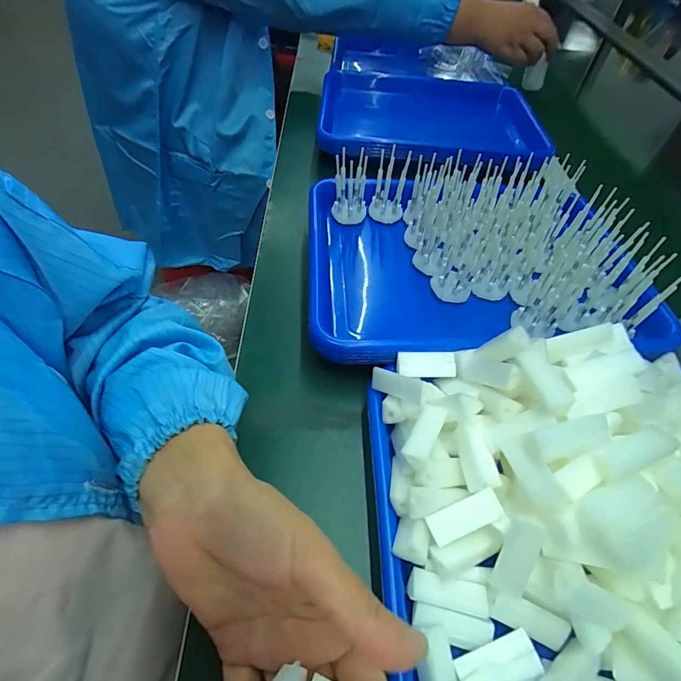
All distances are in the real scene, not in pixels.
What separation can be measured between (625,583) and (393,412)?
0.541ft

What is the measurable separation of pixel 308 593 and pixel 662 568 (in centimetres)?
19.4

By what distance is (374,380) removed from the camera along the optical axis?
315 millimetres

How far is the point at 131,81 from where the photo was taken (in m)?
0.82

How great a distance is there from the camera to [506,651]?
0.734 ft

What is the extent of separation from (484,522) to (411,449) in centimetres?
6.0

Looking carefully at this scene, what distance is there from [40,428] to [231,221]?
2.990 feet

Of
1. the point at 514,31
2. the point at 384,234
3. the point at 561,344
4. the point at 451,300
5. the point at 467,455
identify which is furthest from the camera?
the point at 514,31

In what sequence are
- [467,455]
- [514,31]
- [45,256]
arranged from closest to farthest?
[45,256] → [467,455] → [514,31]

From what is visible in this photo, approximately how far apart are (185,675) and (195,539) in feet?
0.59

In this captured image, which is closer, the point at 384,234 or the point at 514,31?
the point at 384,234

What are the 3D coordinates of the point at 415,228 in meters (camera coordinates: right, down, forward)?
(0.081, -0.120, 0.432)

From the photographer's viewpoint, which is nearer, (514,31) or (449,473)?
(449,473)

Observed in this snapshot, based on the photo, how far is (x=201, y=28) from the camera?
0.78 metres

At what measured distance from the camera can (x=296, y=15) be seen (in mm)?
698

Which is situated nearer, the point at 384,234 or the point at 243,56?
the point at 384,234

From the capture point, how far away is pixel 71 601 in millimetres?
190

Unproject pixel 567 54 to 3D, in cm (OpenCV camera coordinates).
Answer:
(109.4, -137.8, 192.9)

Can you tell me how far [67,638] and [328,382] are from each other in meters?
0.23

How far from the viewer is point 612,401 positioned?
25.4cm

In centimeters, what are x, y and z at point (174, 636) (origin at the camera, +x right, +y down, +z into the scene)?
(-11.3, 20.3, 27.5)

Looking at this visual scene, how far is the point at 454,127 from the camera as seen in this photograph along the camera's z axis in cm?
67.9

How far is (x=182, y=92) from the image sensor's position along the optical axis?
0.84 m
